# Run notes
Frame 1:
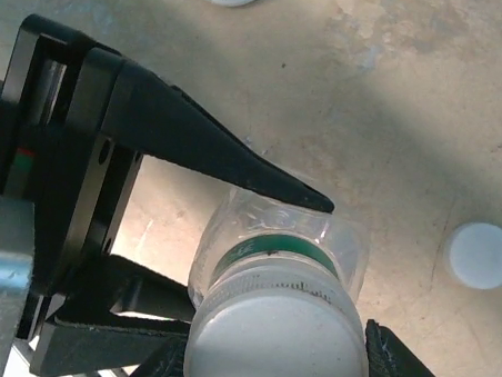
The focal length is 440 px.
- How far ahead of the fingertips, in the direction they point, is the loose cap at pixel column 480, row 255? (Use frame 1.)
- 0.147 m
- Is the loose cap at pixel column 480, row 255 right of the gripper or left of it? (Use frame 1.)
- Right
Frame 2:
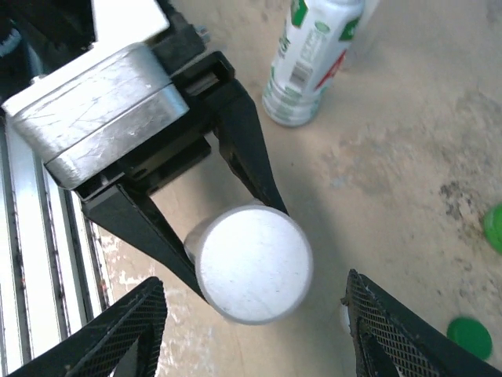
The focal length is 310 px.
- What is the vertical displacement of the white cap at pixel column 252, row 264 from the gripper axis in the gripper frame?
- Up: 0.005 m
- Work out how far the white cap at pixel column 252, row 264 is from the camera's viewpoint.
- 0.099 m
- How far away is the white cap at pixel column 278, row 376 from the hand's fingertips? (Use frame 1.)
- 0.008 m
